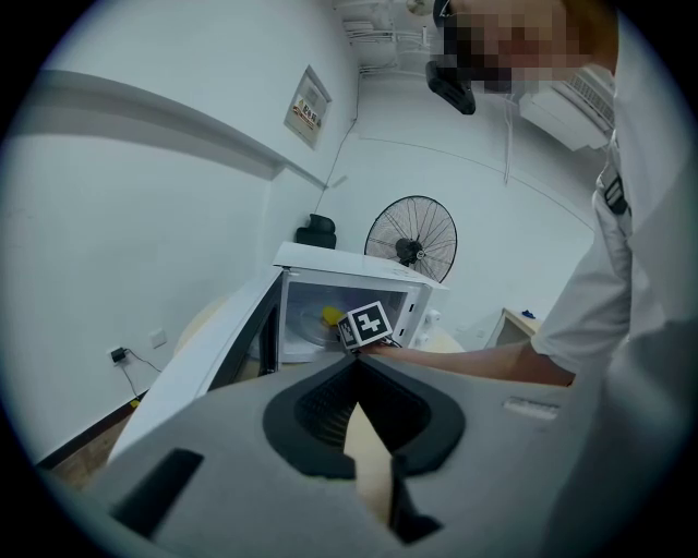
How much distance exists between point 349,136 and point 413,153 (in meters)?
0.728

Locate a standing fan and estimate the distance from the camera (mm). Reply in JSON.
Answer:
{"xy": [410, 233], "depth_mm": 1153}

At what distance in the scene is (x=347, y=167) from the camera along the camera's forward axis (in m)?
1.580

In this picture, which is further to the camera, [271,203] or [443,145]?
[443,145]

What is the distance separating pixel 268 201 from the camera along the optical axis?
1107 millimetres

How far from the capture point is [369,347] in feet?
1.017

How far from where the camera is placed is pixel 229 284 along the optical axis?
39.71 inches

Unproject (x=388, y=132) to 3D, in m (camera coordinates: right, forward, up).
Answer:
(0.394, 1.396, 1.535)

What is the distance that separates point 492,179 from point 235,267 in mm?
2436

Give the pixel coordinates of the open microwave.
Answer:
[359, 267]

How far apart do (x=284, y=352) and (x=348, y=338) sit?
16.6 centimetres

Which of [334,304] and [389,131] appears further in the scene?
[389,131]

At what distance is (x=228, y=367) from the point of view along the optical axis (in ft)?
0.281

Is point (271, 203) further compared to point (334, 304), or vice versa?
point (271, 203)

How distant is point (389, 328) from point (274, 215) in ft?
3.983

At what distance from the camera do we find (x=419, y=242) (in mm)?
1158

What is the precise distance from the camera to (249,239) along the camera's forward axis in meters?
1.073

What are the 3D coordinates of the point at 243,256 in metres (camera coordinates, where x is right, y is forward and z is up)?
(-0.783, 1.069, 0.146)

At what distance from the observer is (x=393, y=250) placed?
119.3 centimetres
